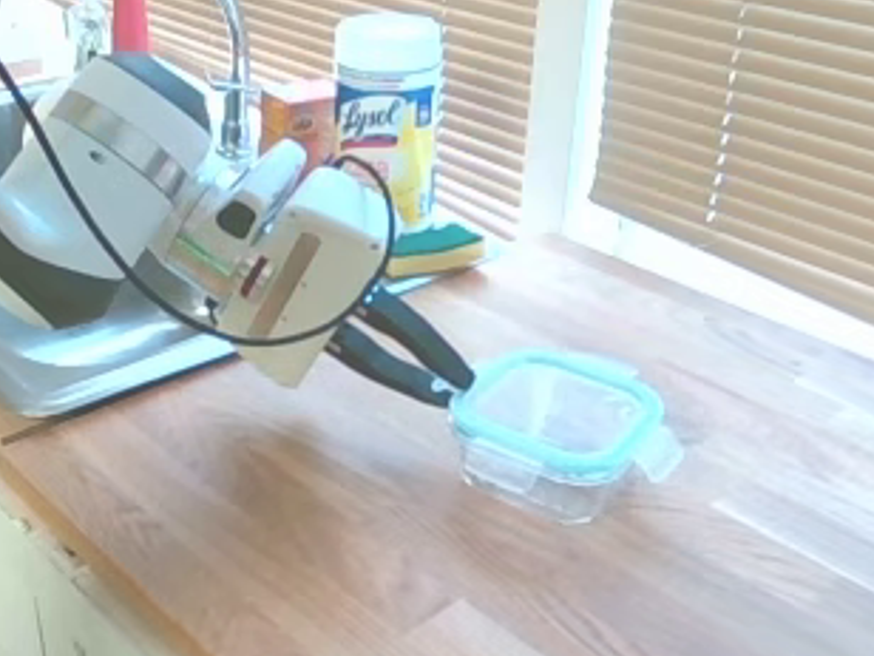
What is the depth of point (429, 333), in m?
0.783
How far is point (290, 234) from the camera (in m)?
0.742
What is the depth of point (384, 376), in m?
0.815
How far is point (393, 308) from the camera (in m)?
0.775
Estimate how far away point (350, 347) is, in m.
0.810
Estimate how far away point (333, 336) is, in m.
0.810
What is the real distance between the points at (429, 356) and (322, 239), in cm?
11.4
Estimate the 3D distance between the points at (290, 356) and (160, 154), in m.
0.213
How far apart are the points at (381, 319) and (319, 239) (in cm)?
7.6
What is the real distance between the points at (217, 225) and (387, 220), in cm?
11.4
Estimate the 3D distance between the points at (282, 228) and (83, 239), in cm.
13.4
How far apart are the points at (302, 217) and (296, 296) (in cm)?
8.3
